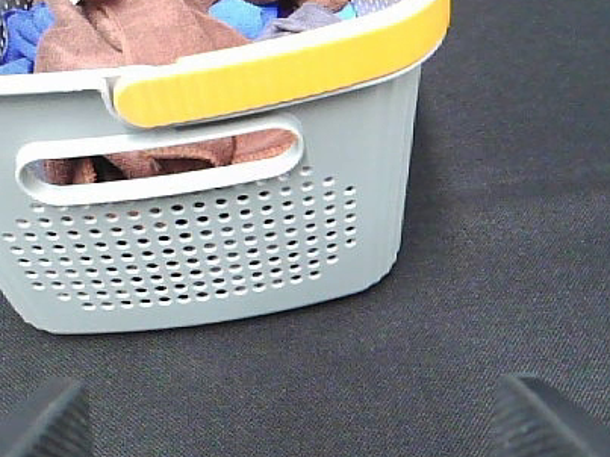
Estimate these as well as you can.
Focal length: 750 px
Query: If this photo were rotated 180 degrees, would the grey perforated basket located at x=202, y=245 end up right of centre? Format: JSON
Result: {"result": "yes"}
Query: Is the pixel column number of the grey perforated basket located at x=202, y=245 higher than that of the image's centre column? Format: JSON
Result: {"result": "no"}
